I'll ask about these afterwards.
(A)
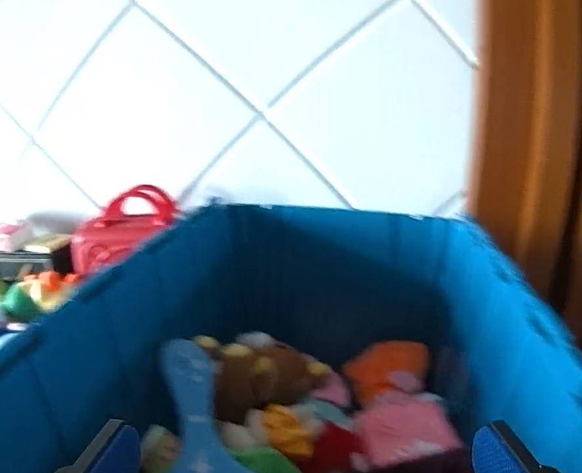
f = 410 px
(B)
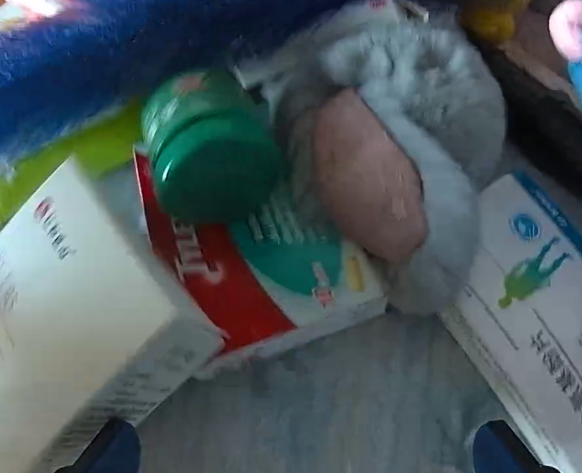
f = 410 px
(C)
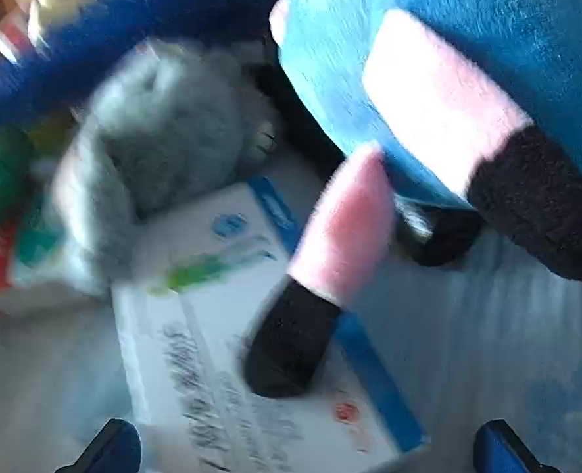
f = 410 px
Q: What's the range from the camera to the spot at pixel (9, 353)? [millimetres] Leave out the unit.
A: 144
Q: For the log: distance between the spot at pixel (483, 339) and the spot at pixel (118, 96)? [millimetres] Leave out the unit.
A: 169
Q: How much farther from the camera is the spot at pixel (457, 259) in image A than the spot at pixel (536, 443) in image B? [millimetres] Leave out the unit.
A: 399
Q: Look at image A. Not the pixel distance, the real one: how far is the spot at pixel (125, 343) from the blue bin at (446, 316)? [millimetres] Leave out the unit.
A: 411
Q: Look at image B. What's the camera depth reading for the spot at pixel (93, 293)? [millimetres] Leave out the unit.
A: 103
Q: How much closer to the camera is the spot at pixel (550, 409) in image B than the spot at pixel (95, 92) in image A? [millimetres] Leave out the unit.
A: 707
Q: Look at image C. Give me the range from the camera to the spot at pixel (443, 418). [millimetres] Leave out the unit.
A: 106
